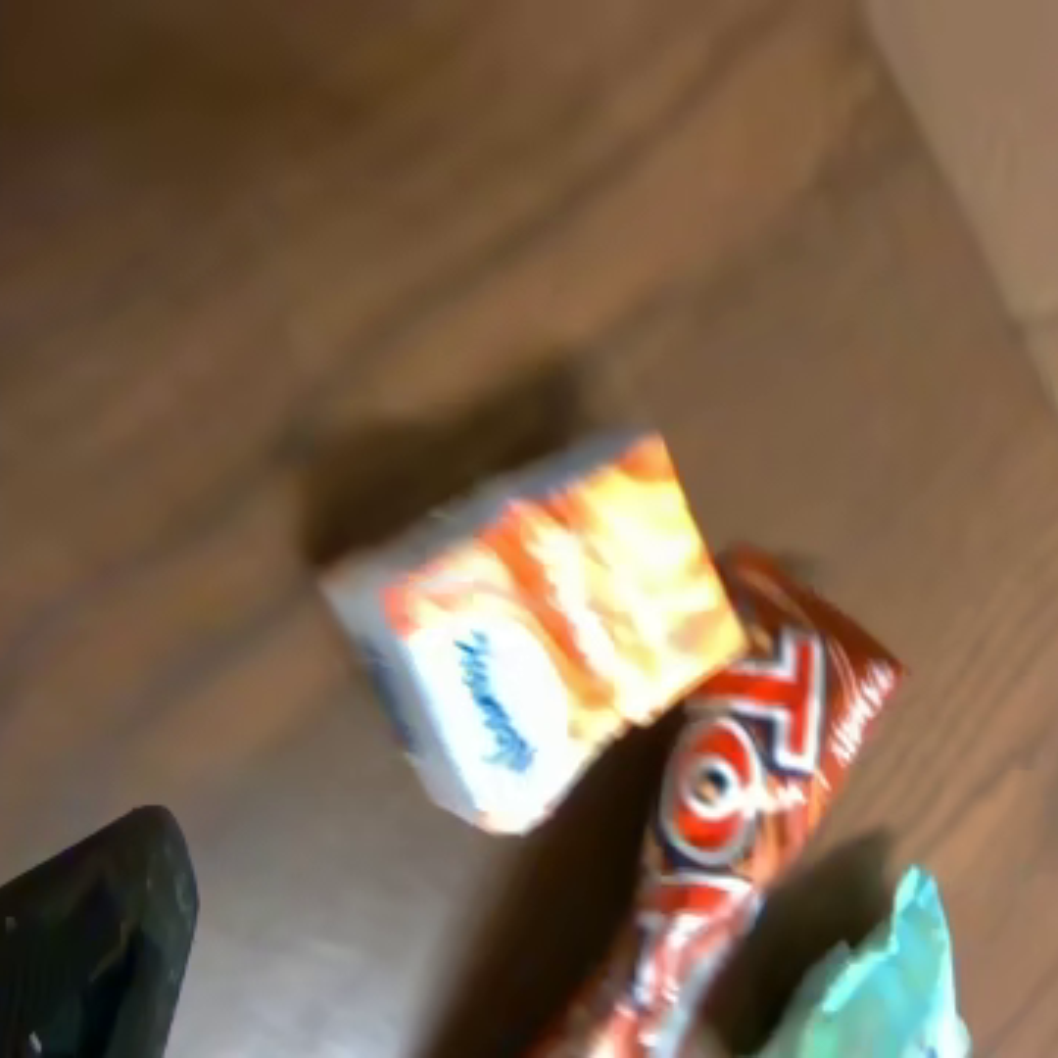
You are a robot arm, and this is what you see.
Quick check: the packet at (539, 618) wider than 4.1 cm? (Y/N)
Y
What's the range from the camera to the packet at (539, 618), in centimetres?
18.3 cm
